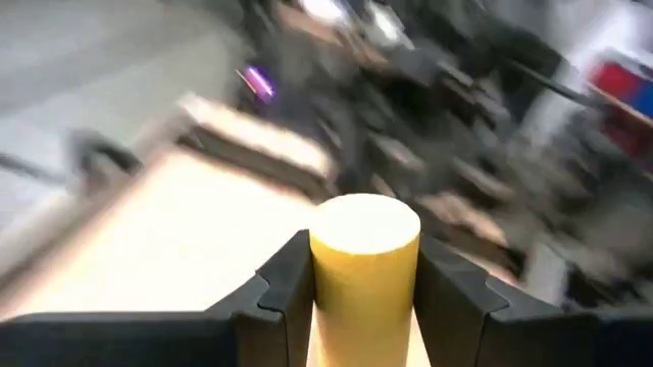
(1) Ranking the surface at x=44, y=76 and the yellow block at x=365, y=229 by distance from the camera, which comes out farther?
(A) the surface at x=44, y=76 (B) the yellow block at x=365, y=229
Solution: A
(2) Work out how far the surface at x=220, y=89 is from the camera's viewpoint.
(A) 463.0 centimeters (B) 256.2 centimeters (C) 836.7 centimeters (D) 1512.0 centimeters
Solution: B
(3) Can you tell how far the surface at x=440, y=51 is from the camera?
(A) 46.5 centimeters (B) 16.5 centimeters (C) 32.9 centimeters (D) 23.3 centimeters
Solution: D
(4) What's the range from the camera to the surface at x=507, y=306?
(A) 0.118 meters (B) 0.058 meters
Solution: B
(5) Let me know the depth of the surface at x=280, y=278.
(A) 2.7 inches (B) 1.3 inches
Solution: A
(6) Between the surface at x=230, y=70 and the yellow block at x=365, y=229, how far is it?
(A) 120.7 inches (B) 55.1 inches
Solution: A
